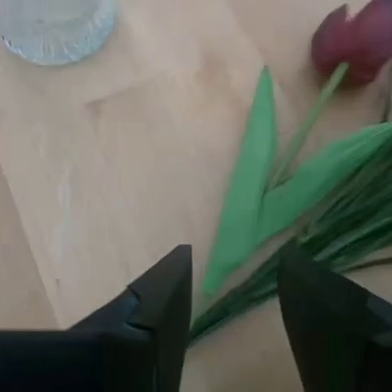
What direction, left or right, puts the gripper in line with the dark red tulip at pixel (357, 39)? Right for the dark red tulip at pixel (357, 39).
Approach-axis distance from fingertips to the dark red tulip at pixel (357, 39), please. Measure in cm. Around 7 cm to go.
